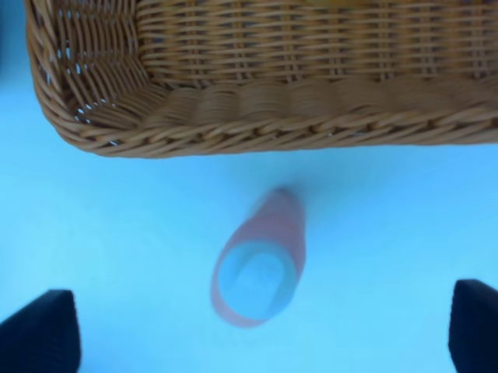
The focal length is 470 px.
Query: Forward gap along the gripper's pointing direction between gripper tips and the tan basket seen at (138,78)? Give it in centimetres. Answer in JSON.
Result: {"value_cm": 17.1}
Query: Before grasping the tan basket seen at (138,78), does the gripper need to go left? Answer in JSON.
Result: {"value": true}
